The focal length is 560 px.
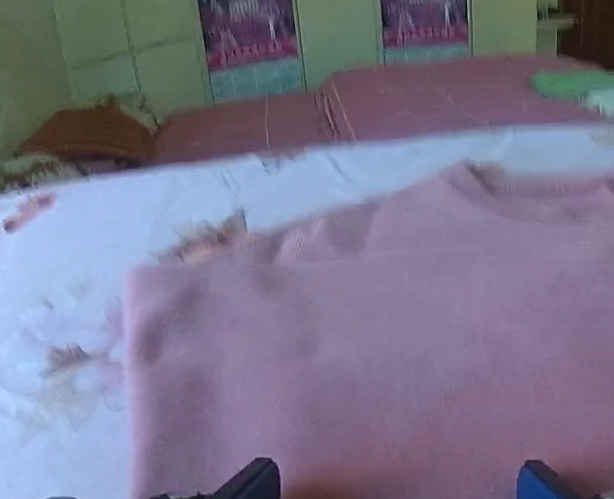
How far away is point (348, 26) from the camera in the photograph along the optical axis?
2.243 meters

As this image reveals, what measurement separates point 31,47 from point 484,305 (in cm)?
205.7

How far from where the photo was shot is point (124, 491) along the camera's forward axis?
0.551 feet

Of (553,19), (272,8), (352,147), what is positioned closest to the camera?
(352,147)

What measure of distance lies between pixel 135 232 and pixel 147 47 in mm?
2118

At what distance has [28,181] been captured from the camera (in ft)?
3.529

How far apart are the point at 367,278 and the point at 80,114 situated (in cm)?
152.1

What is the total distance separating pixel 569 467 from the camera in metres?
0.145

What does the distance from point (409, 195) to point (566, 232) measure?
94 mm

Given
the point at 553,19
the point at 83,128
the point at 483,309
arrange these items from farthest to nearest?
the point at 553,19
the point at 83,128
the point at 483,309

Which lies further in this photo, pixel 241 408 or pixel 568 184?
pixel 568 184

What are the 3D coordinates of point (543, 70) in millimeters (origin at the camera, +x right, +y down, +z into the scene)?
(719, -594, 1609)

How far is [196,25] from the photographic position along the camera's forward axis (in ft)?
7.140

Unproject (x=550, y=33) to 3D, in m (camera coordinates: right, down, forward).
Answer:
(1.188, -1.160, 2.552)

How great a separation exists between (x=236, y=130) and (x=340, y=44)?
941mm

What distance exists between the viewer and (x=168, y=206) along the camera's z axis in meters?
0.355

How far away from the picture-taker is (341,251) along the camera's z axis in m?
0.276

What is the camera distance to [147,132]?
1.588 metres

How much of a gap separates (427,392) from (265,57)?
7.438ft

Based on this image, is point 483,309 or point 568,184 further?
point 568,184

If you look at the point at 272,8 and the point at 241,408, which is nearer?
the point at 241,408

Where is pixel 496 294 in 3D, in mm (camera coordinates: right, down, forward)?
(78, 18, 224)

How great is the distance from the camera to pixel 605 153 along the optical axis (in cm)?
35.5
